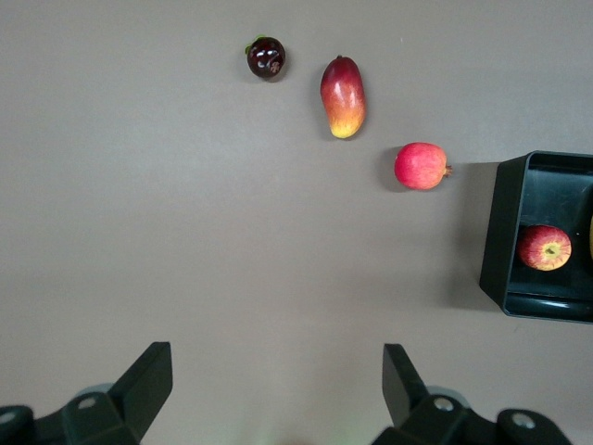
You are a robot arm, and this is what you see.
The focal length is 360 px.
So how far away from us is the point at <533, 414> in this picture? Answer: 3.8 in from the camera.
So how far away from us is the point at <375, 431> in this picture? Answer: 26.6 in from the camera.
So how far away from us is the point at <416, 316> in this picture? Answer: 25.2 in from the camera.
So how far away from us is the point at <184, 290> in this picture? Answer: 26.0 in from the camera.
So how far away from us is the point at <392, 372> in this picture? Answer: 5.3 in from the camera.
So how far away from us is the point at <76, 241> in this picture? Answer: 26.0 in from the camera.
